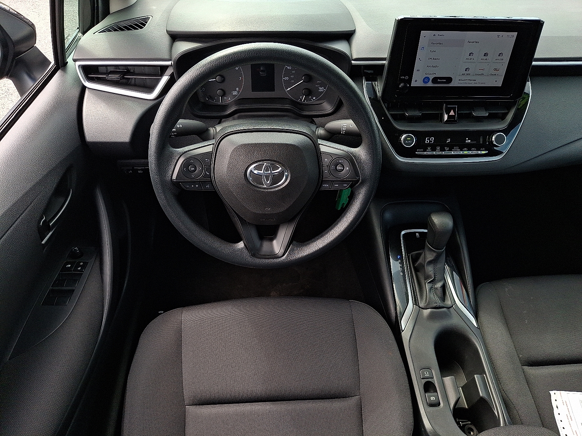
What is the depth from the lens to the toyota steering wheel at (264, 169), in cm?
69.7
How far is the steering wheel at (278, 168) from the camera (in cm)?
69.7
